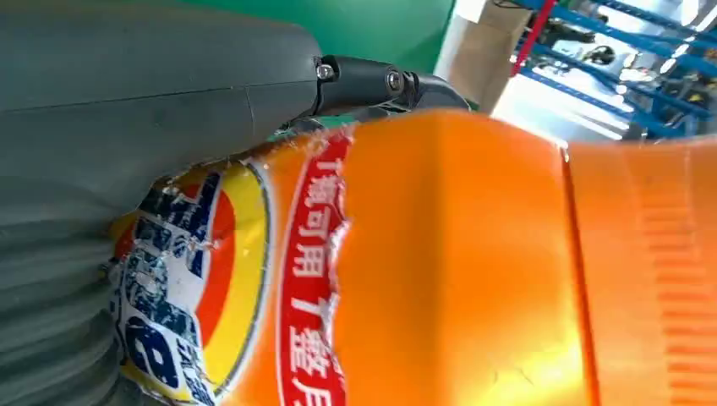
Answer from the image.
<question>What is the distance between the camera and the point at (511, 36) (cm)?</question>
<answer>roughly 93.0 centimetres</answer>
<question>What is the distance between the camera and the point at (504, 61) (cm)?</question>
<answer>roughly 97.1 centimetres</answer>
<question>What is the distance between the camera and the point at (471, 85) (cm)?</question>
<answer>roughly 107.4 centimetres</answer>
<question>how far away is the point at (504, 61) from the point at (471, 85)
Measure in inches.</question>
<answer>roughly 4.8 inches</answer>
